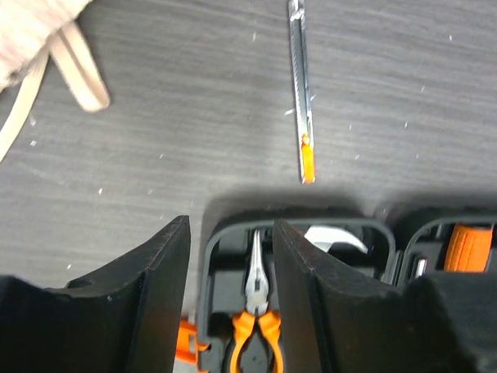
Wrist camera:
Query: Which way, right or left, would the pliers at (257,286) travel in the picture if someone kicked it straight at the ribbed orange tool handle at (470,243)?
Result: right
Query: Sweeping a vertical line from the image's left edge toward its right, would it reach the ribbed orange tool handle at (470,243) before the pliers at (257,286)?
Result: no
